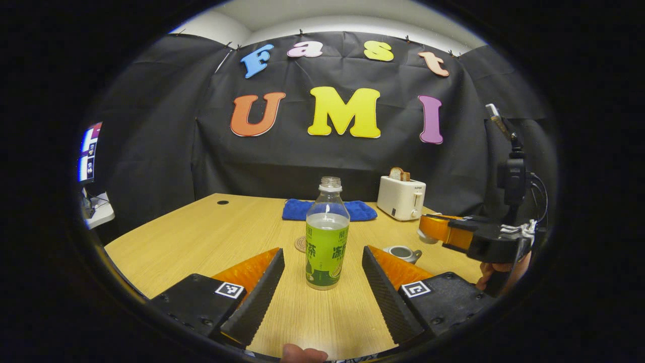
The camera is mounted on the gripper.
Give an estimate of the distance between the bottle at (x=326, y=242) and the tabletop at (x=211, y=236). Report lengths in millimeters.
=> 321 mm
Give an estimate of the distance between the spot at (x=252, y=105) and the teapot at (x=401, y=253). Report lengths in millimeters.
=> 878 mm
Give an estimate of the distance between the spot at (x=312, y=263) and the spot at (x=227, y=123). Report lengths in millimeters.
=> 835 mm
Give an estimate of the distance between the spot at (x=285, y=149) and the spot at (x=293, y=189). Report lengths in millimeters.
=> 206 mm
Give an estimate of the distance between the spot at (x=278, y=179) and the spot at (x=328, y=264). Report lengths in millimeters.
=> 581 mm
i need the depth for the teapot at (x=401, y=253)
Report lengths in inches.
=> 8.5 in
